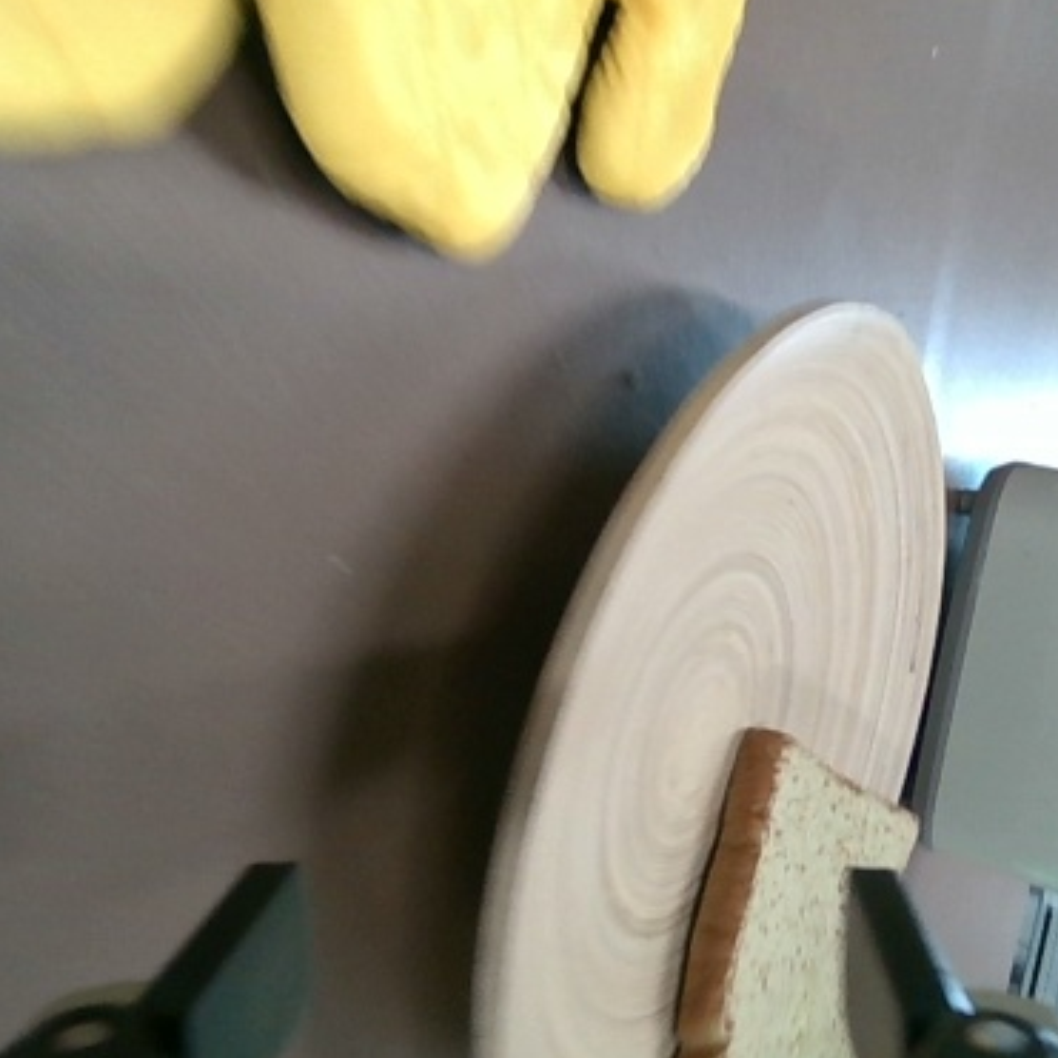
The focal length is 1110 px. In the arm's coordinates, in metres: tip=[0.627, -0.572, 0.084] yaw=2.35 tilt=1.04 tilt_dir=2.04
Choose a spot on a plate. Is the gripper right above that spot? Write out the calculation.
Plate: pixel (720, 600)
Spot straight below the gripper: (206, 788)
Gap right in the image ≈ 0.149 m
Gap up in the image ≈ -0.014 m (measured in the arm's xy plane; from this camera angle, the point appears above the landing spot)
Image right, in the arm's axes = (cos(yaw), sin(yaw)) = (cos(2.35), sin(2.35)) = (-0.703, 0.711)
Image up, in the arm's axes = (-sin(yaw), cos(yaw)) = (-0.711, -0.703)
Move = gap right × image right + gap up × image up = 0.149 × (-0.703, 0.711) + (-0.014) × (-0.711, -0.703) = (-0.095, 0.116) m
New position = tip + move = (0.627, -0.572) + (-0.095, 0.116) = (0.532, -0.456) m
Length of the move = √((-0.095)² + 0.116²) = 0.150 m
Lined up (within 0.02 m)? 0.150 ≥ 0.02, so no
